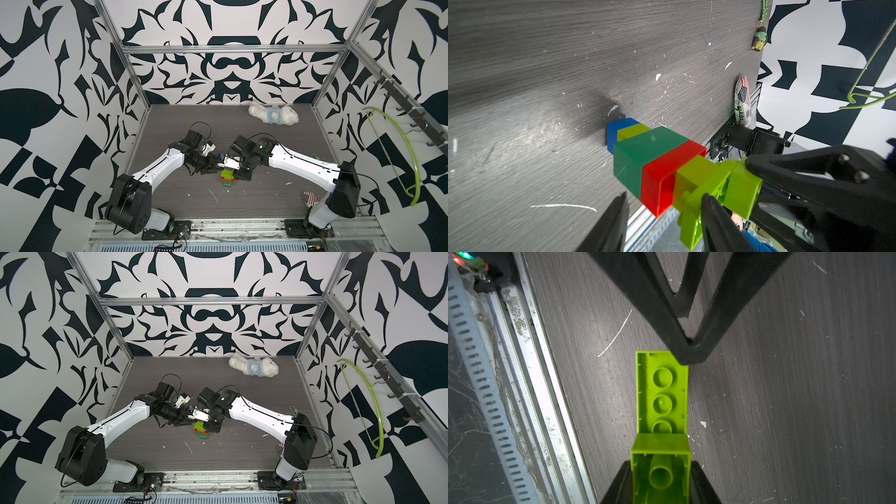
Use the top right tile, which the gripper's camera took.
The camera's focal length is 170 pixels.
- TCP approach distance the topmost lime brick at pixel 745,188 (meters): 0.022
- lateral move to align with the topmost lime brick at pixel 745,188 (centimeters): right 6.0
